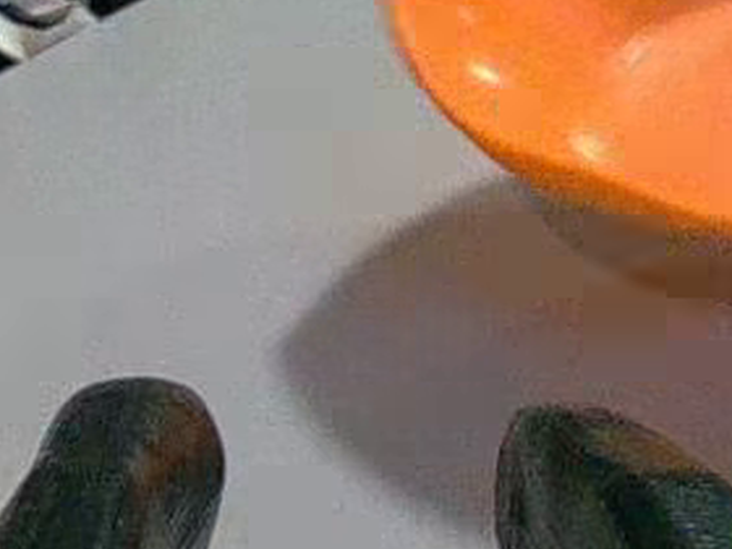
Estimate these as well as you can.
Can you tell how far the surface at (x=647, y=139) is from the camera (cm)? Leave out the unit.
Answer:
32
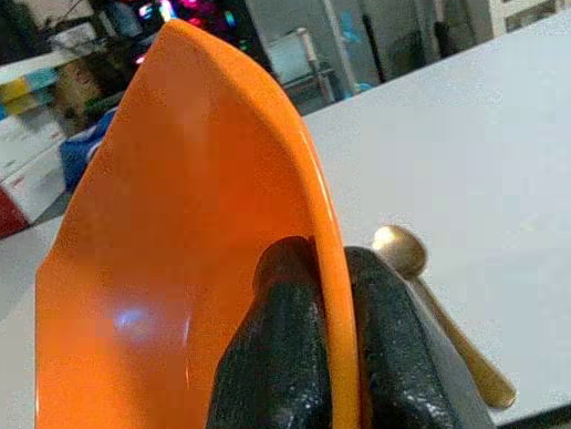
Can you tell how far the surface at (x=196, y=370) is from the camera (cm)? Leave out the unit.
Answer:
17
